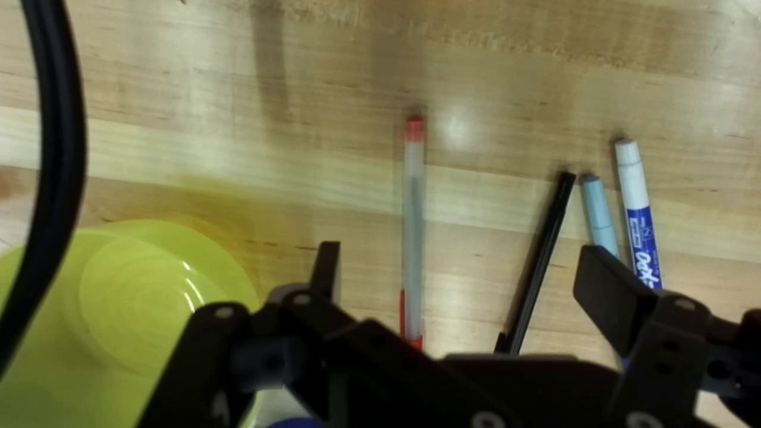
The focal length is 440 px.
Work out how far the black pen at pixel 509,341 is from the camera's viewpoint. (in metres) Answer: 0.224
